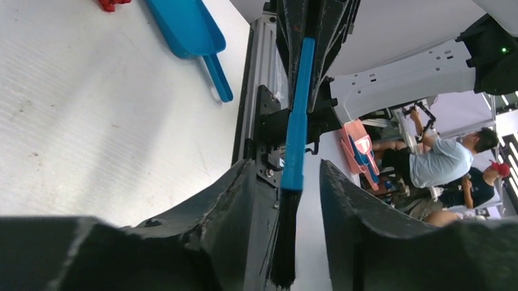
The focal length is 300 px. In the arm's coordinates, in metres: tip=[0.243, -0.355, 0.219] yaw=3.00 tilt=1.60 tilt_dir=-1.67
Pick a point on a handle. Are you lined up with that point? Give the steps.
Handle: pixel (212, 61)
Where the gripper would land if lowered vertically: (66, 238)
Offset right in the image ≈ 0.053 m
Offset up in the image ≈ 0.276 m
Image right, in the arm's axes = (cos(yaw), sin(yaw)) = (cos(3.00), sin(3.00)) = (-0.990, 0.141)
Image up, in the arm's axes = (-sin(yaw), cos(yaw)) = (-0.141, -0.990)
Move = offset right · image right + offset up · image up = 0.053 · (-0.990, 0.141) + 0.276 · (-0.141, -0.990) = (-0.091, -0.266) m
Goal = tip + move = (0.243, -0.355) + (-0.091, -0.266) = (0.152, -0.621) m
Length of the move = √((-0.091)² + (-0.266)²) = 0.281 m
Lined up (within 0.02 m)? 0.281 ≥ 0.02, so no
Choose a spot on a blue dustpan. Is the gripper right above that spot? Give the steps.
Blue dustpan: pixel (192, 32)
Where the gripper would land if lowered vertically: (66, 238)
Offset right in the image ≈ 0.013 m
Offset up in the image ≈ 0.308 m
Image right, in the arm's axes = (cos(yaw), sin(yaw)) = (cos(3.00), sin(3.00)) = (-0.990, 0.141)
Image up, in the arm's axes = (-sin(yaw), cos(yaw)) = (-0.141, -0.990)
Move = offset right · image right + offset up · image up = 0.013 · (-0.990, 0.141) + 0.308 · (-0.141, -0.990) = (-0.056, -0.303) m
Goal = tip + move = (0.243, -0.355) + (-0.056, -0.303) = (0.187, -0.658) m
Length of the move = √((-0.056)² + (-0.303)²) = 0.308 m
Lined up (within 0.02 m)? 0.308 ≥ 0.02, so no
